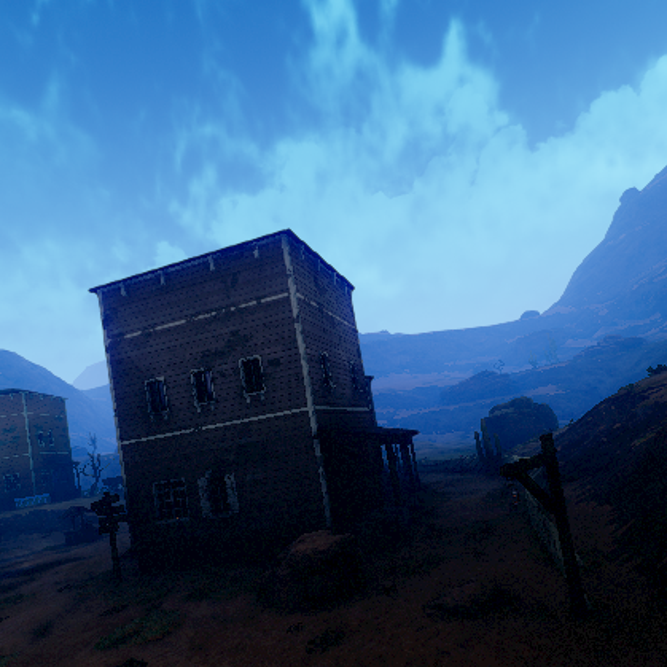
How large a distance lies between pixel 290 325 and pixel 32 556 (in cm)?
2414

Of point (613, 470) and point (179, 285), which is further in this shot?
point (179, 285)

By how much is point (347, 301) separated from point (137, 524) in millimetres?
13445

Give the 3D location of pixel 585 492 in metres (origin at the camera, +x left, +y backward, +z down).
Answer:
(-8.48, -16.58, 5.39)

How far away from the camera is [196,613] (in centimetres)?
1195

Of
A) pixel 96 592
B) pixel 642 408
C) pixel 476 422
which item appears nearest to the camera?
pixel 96 592

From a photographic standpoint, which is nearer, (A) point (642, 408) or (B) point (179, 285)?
(B) point (179, 285)

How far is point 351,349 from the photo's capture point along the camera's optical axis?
23.4 meters

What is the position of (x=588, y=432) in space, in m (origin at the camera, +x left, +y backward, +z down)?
(-13.51, -26.51, 5.30)

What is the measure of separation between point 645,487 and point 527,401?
46.5 m

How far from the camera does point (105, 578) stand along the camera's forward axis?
17.7 m

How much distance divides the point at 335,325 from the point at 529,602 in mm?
14298

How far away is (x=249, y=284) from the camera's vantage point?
724 inches

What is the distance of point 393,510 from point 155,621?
893 centimetres

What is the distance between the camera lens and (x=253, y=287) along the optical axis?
60.1 feet

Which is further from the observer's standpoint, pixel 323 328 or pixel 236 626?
pixel 323 328

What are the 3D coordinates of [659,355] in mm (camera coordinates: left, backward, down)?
(-47525, -74287, 3517)

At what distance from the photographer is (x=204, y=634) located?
1042 cm

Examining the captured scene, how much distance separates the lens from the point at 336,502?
17.1 m

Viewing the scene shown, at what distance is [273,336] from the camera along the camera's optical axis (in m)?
17.8

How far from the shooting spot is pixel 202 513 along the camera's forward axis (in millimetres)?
17587

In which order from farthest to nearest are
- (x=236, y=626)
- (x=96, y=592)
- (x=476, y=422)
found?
(x=476, y=422), (x=96, y=592), (x=236, y=626)

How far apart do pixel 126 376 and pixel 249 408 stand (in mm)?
5357
